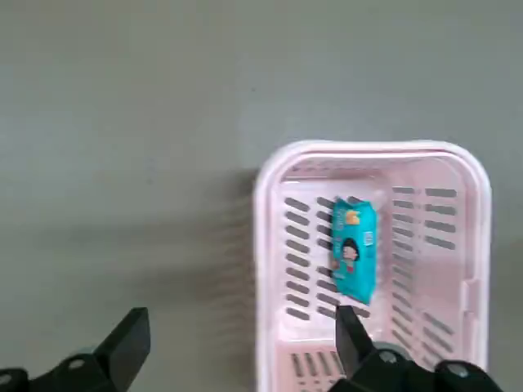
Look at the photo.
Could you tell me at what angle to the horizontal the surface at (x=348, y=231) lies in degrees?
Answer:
around 64 deg
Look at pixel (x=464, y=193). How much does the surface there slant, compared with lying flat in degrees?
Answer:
around 83 deg
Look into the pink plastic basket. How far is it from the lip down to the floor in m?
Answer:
around 0.151 metres
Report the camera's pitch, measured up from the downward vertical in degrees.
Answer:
around 5 deg
